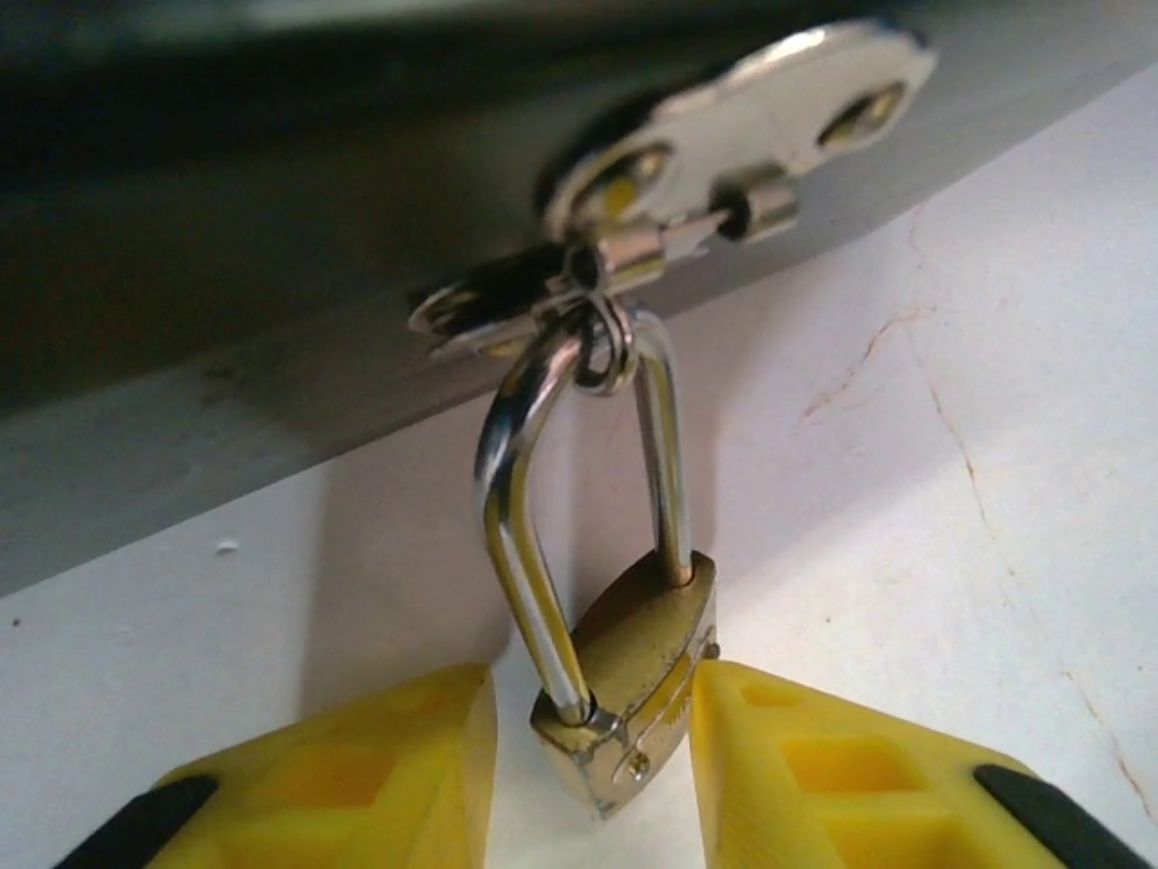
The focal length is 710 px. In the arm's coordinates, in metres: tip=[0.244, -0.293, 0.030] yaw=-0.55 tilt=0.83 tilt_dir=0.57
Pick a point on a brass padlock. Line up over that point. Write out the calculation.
Brass padlock: at (634, 663)
Going straight down, the gripper lands at: (593, 694)
Gap right in the picture ≈ 0.000 m
Gap up in the picture ≈ 0.004 m
Picture right, in the arm's axes = (cos(yaw), sin(yaw)) = (cos(-0.55), sin(-0.55)) = (0.853, -0.523)
Picture up, in the arm's axes = (-sin(yaw), cos(yaw)) = (0.523, 0.853)
Move = gap right * picture right + gap up * picture up = 0.000 * (0.853, -0.523) + 0.004 * (0.523, 0.853) = (0.002, 0.003) m
New position = tip + move = (0.244, -0.293) + (0.002, 0.003) = (0.246, -0.290) m
Distance to move = sqrt(0.002^2 + 0.003^2) = 0.004 m
Lined up before moving (within 0.02 m)? 0.004 < 0.02, so yes
